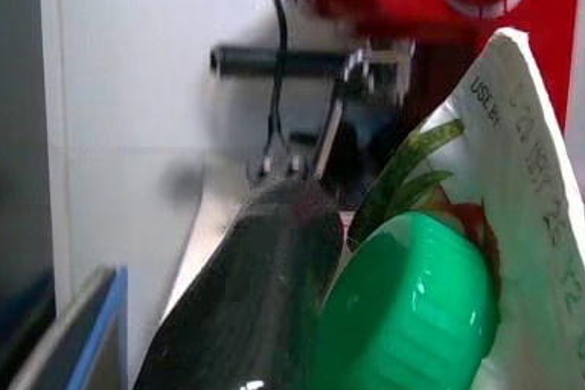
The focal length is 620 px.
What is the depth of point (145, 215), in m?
0.627
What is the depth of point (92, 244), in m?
0.624
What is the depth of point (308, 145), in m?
0.593
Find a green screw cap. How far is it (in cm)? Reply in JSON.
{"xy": [404, 334], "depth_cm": 7.3}
